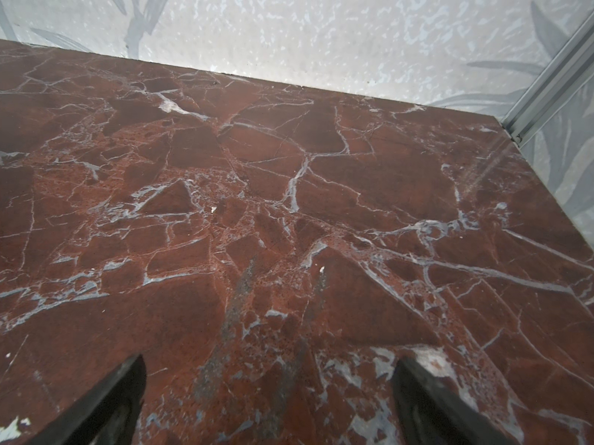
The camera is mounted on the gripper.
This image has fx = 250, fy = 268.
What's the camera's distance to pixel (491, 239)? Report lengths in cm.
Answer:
24.9
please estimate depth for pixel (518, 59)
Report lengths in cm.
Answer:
38.2
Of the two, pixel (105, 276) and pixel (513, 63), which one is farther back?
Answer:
pixel (513, 63)
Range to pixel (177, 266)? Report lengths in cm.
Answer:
17.6
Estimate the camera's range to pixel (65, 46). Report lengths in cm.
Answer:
36.6
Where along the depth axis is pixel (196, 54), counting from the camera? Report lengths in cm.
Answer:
37.7
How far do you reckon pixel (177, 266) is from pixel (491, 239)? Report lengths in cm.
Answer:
27.2
